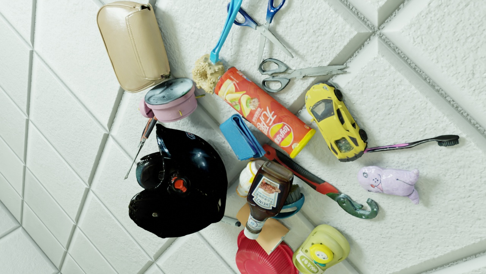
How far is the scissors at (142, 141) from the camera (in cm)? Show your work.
Edge pixels: (154, 116), (124, 178)
True size across the line of sight: about 17.6 cm
Apparent size = sqrt((154 - 124)^2 + (178 - 116)^2) = 69 px
Focal length: about 350 px
Distance from the camera = focal length * true size / apparent size = 350 * 17.6 / 69 = 89.3 cm
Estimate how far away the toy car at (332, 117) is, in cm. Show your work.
Edge pixels: (313, 85), (358, 158)
True size across the line of sight: about 15.6 cm
Apparent size = sqrt((358 - 313)^2 + (158 - 85)^2) = 86 px
Distance from the camera = focal length * true size / apparent size = 350 * 15.6 / 86 = 63.5 cm
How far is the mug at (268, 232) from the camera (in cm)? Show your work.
Edge pixels: (241, 207), (280, 243)
True size across the line of sight: about 13.0 cm
Apparent size = sqrt((280 - 241)^2 + (243 - 207)^2) = 53 px
Distance from the camera = focal length * true size / apparent size = 350 * 13.0 / 53 = 85.8 cm
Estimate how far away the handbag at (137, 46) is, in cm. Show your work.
Edge pixels: (119, 1), (148, 88)
True size across the line of sight: about 21.3 cm
Apparent size = sqrt((148 - 119)^2 + (88 - 1)^2) = 92 px
Distance from the camera = focal length * true size / apparent size = 350 * 21.3 / 92 = 81.0 cm
